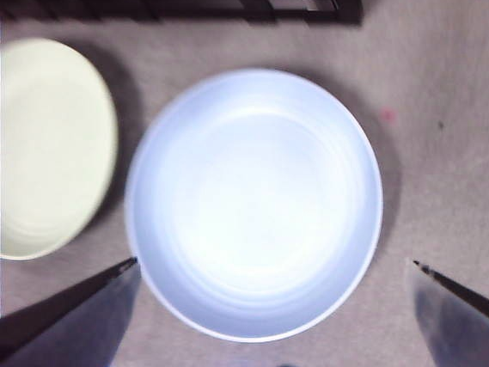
pre-approach end effector alignment for the rack near <214, 5> ... left by 5.3 cm; up by 10.0 cm
the green plate near <46, 148> along-axis distance ahead of gripper ... 24.6 cm
fingertip-to-blue plate near <253, 204> distance ... 17.7 cm
side offset from the gripper to the green plate near <46, 148> ... left by 22.3 cm
